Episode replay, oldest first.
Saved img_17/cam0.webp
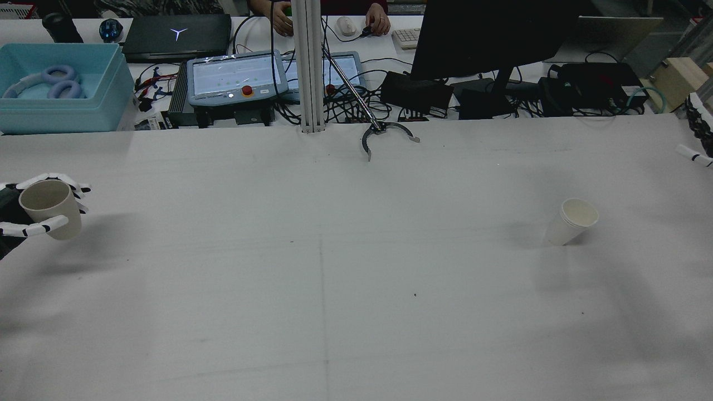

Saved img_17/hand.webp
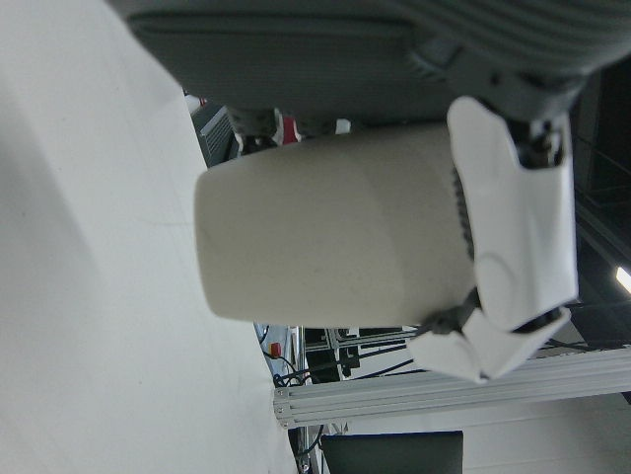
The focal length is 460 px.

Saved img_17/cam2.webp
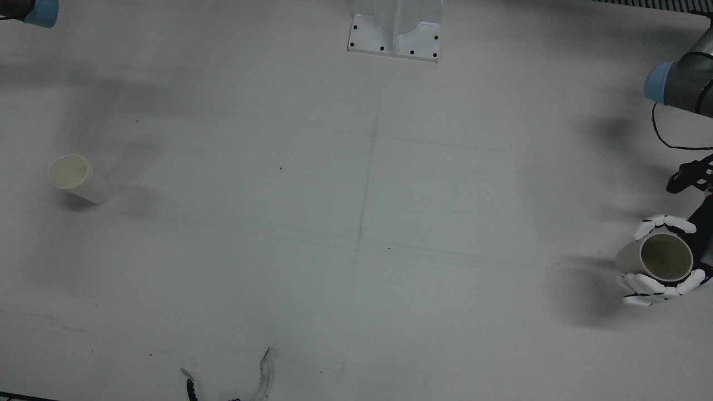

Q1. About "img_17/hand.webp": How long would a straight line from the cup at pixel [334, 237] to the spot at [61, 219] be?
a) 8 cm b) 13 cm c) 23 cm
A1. c

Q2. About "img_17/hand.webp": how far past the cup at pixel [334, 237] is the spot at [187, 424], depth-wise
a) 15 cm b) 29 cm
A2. b

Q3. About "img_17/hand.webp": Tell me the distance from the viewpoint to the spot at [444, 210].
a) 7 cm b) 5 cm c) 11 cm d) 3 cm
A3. c

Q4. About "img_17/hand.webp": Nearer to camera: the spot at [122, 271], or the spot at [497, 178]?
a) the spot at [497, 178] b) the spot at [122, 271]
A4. a

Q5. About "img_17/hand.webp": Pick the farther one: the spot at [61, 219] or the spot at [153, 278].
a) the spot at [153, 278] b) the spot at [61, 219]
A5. a

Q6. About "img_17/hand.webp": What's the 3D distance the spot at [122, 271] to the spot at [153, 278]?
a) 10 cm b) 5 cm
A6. b

